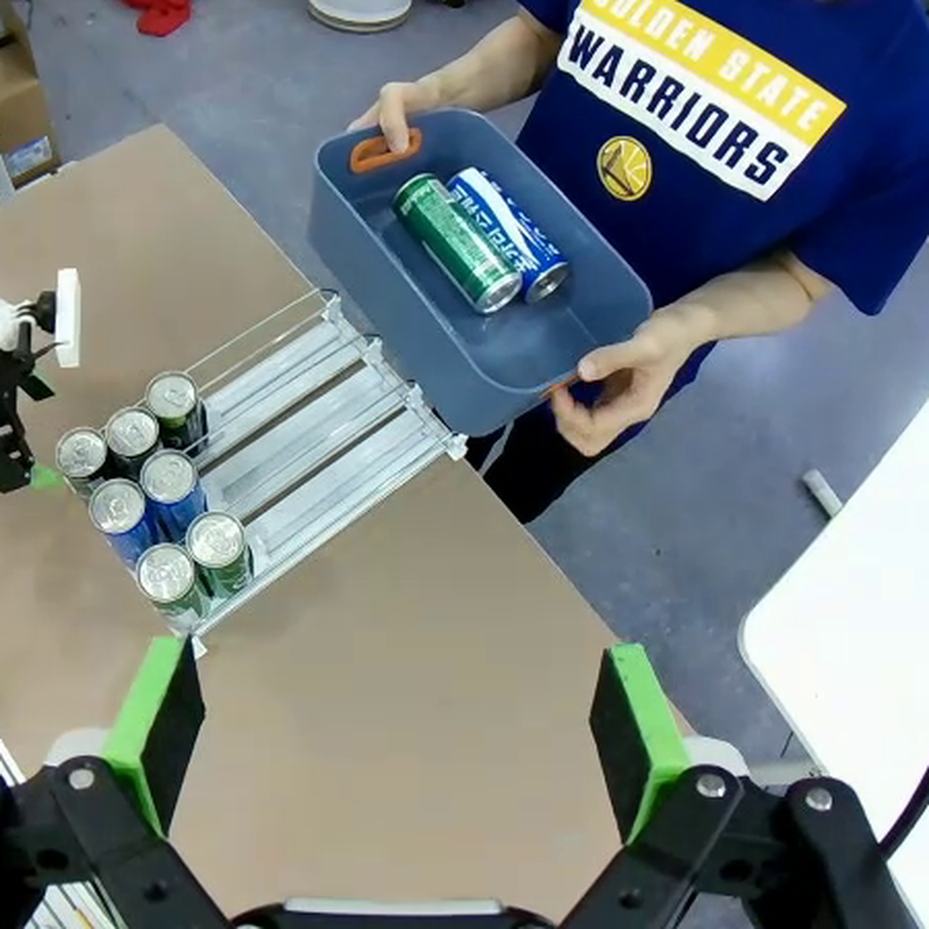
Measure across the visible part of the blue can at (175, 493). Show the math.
Real size: about 5.0 cm
Edge pixels: (149, 505), (199, 484)
Apparent size = sqrt((199 - 149)^2 + (505 - 484)^2) = 54 px
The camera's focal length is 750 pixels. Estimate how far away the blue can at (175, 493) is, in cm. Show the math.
Distance from the camera = focal length * real size / apparent size = 750 * 5.0 / 54 = 69.4 cm
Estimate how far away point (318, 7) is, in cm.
253.3
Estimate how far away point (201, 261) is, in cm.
96.6
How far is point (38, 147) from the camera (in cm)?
211.9
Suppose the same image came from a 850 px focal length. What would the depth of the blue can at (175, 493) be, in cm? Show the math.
Distance from the camera = focal length * real size / apparent size = 850 * 5.0 / 54 = 78.7 cm
